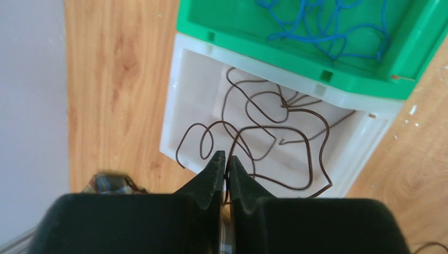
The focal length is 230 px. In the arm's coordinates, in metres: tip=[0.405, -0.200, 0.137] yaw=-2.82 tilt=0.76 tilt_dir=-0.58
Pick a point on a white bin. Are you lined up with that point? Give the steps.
White bin: at (172, 106)
Where the gripper would land if lowered vertically: (283, 119)
Gap right in the picture ~ -0.083 m
Gap up in the picture ~ 0.018 m
Picture right, in the arm's axes = (cos(yaw), sin(yaw)) = (cos(-2.82), sin(-2.82)) = (-0.949, -0.316)
Picture up, in the arm's axes = (-sin(yaw), cos(yaw)) = (0.316, -0.949)
Move = gap right * picture right + gap up * picture up = -0.083 * (-0.949, -0.316) + 0.018 * (0.316, -0.949) = (0.084, 0.009) m
Target = tip + move = (0.405, -0.200) + (0.084, 0.009) = (0.489, -0.191) m
Distance to move = sqrt(0.084**2 + 0.009**2) = 0.084 m
Lined up (within 0.02 m)? 0.084 >= 0.02, so no
